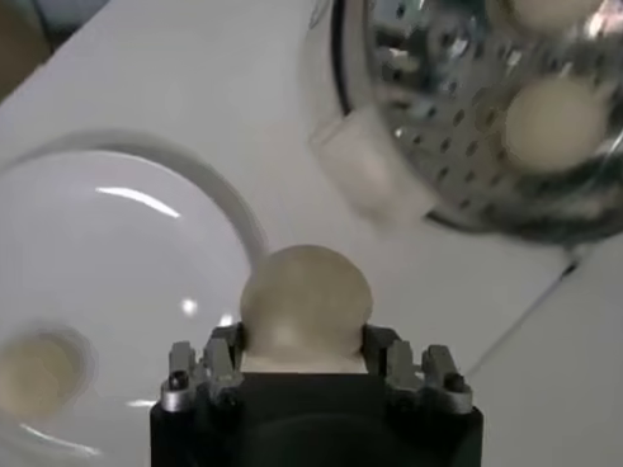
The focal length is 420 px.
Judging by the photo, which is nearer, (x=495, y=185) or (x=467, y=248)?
(x=495, y=185)

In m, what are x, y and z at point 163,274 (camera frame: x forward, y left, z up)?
(0.441, 0.160, -0.044)

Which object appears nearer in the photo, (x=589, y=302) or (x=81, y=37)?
(x=81, y=37)

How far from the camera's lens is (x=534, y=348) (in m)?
0.517

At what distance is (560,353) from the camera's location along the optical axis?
0.491m

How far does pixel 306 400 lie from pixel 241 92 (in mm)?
369

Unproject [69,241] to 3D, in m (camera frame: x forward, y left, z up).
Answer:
(0.414, 0.249, -0.008)

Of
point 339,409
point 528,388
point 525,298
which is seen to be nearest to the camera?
point 339,409

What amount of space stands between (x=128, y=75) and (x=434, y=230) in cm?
38.2

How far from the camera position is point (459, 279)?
53.3 cm

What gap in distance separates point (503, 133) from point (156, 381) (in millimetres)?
423

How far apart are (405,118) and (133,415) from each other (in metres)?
0.414

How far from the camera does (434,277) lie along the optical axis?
0.524 metres

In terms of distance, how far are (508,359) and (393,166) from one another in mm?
370

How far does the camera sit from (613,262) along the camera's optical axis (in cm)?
54.1

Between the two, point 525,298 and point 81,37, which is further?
point 525,298

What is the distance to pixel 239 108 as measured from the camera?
446 millimetres

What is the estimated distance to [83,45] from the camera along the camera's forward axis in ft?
1.315

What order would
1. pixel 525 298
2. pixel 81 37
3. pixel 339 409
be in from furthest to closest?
pixel 525 298
pixel 81 37
pixel 339 409

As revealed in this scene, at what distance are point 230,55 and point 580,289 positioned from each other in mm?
501

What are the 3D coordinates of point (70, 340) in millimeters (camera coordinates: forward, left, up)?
(425, 255, -113)

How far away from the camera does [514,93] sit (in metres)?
0.362

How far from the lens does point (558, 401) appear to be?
1.468 ft
